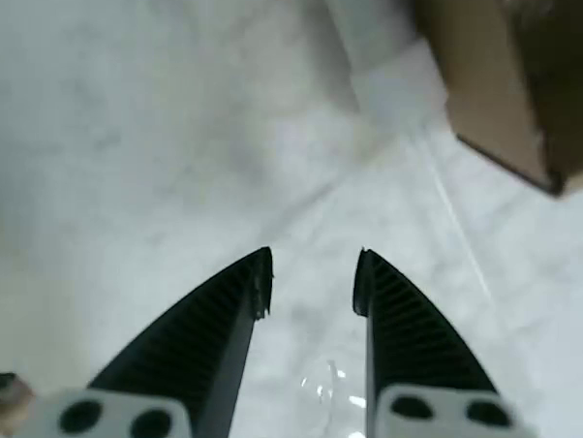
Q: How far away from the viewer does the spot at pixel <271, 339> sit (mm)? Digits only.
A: 175
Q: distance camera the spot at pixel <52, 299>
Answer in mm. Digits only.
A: 156
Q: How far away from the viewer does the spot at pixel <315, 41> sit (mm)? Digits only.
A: 137
